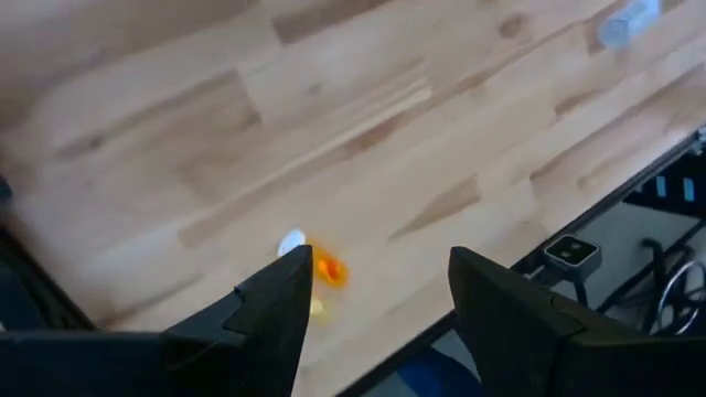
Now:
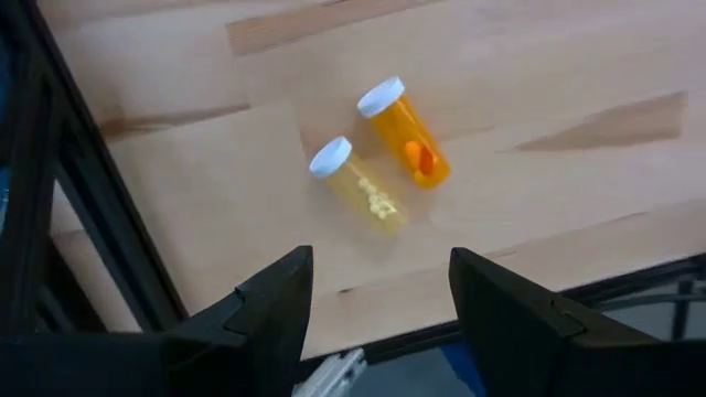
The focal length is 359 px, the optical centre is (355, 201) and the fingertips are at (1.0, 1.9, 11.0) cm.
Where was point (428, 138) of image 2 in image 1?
[329, 257]
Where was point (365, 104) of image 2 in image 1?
[281, 249]
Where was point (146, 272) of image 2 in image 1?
out of view
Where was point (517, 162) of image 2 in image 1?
[393, 247]
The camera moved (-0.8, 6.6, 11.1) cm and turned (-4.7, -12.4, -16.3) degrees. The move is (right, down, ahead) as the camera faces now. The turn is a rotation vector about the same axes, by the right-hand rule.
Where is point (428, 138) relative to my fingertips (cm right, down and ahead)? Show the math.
Same point in image 1: (329, 257)
Lens distortion: small
With the camera's turn undone = (329, 257) rotated by (4.7, 12.4, 16.3) degrees = (395, 229)
Disparity in y = 229 − 138 = 91 px
Pixels from centre = 229 − 201 = 28 px
Depth = (focal length × move down − pixels from centre × move ahead) ÷ disparity = (359 × 6.6 − 28 × 11.1) ÷ 91 = (2369.4 − 310.8) ÷ 91 = 2058.6 ÷ 91 = 22.6 cm
Right of the camera = (x − centre x) × depth ÷ focal length = (428 − 355) × 22.6 ÷ 359 = 4.6 cm
Down from the camera = (y − centre y) × depth ÷ focal length = (138 − 201) × 22.6 ÷ 359 = -4.0 cm
Offset = (right, down, depth) − fingertips = (4.6, -4.0, 22.6) − (1.0, 1.9, 11.0) = (3.6, -5.9, 11.6) cm
Between the fingers? no
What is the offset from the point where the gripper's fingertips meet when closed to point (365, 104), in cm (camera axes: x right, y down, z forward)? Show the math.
Same point in image 1: (281, 249)
Lens distortion: small
With the camera's turn undone = (281, 249) rotated by (4.7, 12.4, 16.3) degrees = (353, 208)
Disparity in y = 208 − 104 = 104 px
Pixels from centre = 208 − 201 = 7 px
Depth = (focal length × move down − pixels from centre × move ahead) ÷ disparity = (359 × 6.6 − 7 × 11.1) ÷ 104 = (2369.4 − 77.7) ÷ 104 = 2291.7 ÷ 104 = 22.0 cm
Right of the camera = (x − centre x) × depth ÷ focal length = (365 − 355) × 22.0 ÷ 359 = 0.6 cm
Down from the camera = (y − centre y) × depth ÷ focal length = (104 − 201) × 22.0 ÷ 359 = -5.9 cm
Offset = (right, down, depth) − fingertips = (0.6, -5.9, 22.0) − (1.0, 1.9, 11.0) = (-0.4, -7.8, 11.0) cm
Between the fingers? no
